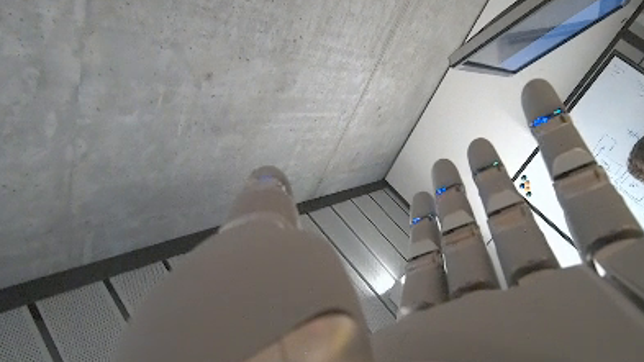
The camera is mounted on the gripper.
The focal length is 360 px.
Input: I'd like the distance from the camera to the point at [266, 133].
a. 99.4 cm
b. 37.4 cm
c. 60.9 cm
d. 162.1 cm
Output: d.
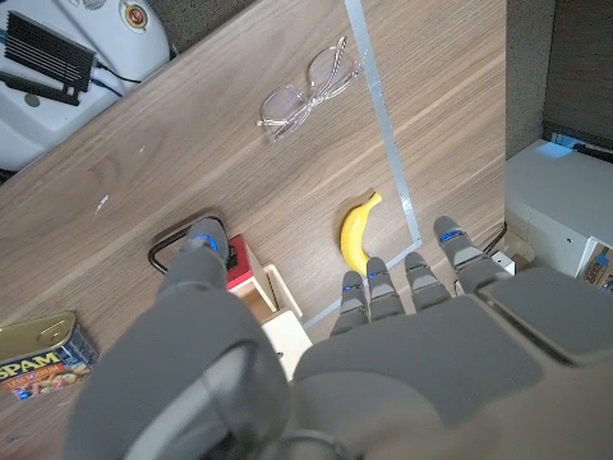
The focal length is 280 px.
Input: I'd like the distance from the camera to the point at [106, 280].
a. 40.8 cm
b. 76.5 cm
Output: a.
